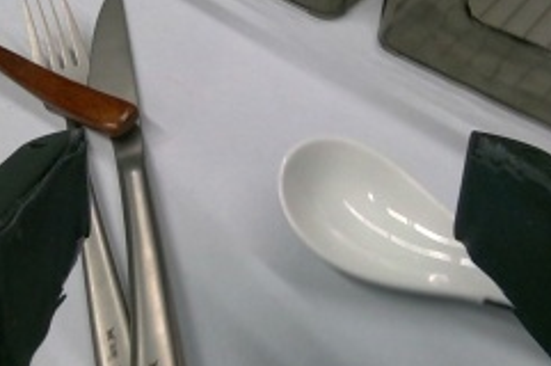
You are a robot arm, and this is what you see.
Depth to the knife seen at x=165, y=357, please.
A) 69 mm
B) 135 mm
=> B) 135 mm
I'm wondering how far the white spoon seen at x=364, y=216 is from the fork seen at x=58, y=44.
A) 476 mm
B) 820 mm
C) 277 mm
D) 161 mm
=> D) 161 mm
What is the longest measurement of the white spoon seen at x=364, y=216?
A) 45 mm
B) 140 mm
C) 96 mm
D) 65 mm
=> D) 65 mm
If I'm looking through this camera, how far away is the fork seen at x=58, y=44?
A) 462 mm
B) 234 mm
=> B) 234 mm
